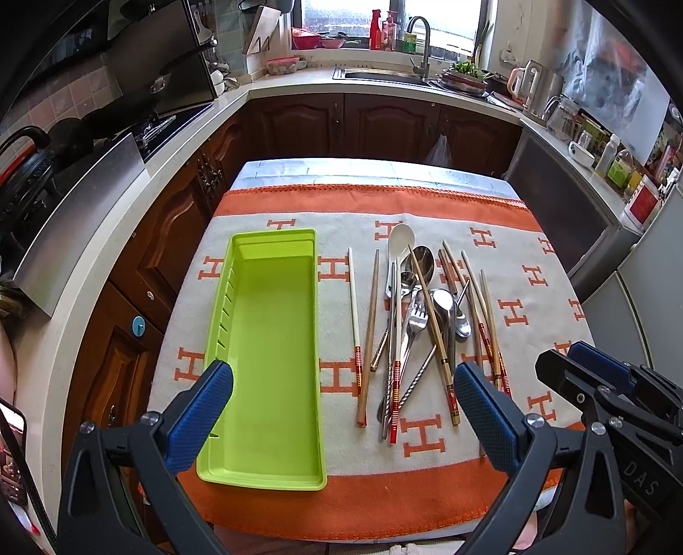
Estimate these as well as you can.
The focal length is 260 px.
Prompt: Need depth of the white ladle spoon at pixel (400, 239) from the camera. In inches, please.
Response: 14.8 in

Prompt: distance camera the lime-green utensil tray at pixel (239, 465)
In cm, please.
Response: 21.0 cm

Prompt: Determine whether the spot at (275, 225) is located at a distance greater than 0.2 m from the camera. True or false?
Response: True

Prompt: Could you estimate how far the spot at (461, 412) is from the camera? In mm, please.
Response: 249 mm

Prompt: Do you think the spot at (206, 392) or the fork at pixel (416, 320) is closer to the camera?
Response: The spot at (206, 392)

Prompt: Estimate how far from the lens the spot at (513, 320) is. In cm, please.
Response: 31.5 cm

